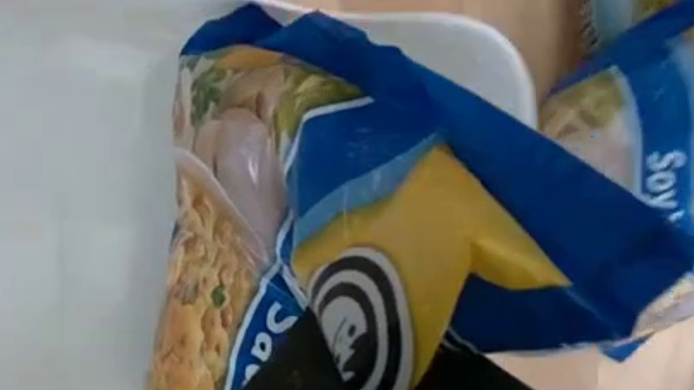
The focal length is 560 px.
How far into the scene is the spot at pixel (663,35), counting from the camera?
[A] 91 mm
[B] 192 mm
B
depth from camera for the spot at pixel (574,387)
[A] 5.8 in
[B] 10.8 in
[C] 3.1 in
B
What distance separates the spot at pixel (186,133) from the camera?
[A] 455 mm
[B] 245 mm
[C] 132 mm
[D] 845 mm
C
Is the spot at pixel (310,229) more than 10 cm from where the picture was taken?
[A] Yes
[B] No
B
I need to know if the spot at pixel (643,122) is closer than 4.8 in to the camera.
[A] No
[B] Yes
A
